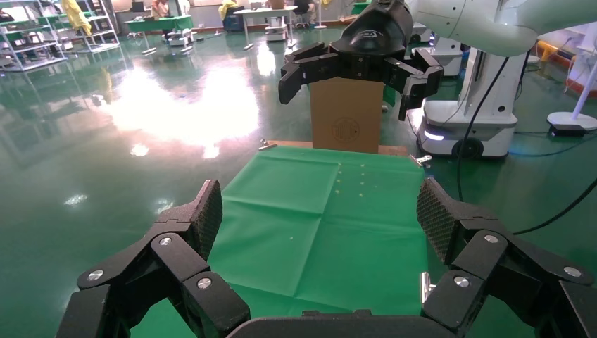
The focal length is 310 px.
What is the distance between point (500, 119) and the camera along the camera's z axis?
6.175 feet

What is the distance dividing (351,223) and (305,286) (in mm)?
235

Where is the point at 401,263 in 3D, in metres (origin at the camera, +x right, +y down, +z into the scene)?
(0.236, 0.209, 0.703)

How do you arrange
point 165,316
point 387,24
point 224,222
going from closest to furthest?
point 387,24 < point 165,316 < point 224,222

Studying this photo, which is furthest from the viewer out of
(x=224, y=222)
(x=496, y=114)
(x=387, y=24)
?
(x=496, y=114)

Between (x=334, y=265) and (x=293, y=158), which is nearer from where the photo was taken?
(x=334, y=265)

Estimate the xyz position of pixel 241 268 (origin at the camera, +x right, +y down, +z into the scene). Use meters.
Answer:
(-0.130, 0.215, 0.687)

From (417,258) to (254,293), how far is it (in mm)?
382

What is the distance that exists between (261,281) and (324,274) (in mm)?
138

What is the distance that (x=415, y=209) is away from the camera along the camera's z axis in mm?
861

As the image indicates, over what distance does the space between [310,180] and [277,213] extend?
0.606 ft

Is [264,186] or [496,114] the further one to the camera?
[496,114]

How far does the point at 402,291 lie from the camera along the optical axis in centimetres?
64.2

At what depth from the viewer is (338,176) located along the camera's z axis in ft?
3.293

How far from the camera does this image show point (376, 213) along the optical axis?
85.1 centimetres

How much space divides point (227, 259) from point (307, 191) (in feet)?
1.082

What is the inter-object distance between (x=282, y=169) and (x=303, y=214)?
0.240m

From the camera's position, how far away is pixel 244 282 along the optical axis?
25.81 inches

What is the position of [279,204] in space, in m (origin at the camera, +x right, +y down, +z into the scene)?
(-0.056, 0.091, 0.881)

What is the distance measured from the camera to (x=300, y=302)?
61.8 centimetres

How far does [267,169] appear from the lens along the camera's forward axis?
1037mm

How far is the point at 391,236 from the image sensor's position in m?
0.774

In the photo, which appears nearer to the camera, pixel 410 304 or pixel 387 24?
pixel 387 24
